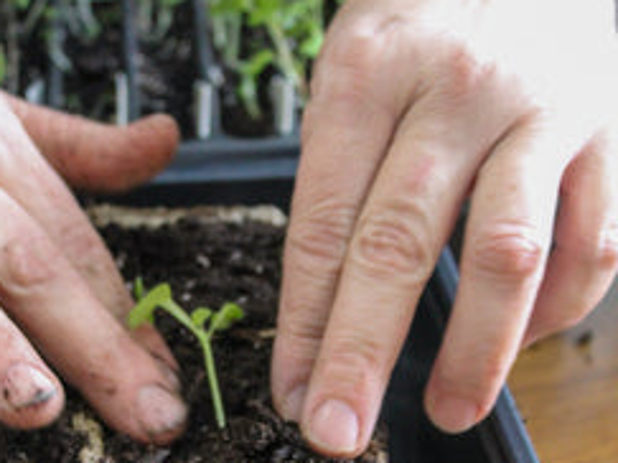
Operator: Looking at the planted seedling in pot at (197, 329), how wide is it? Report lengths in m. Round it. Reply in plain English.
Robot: I'd put it at 0.02 m.
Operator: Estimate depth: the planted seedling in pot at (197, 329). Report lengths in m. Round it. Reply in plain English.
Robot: About 0.43 m from the camera.
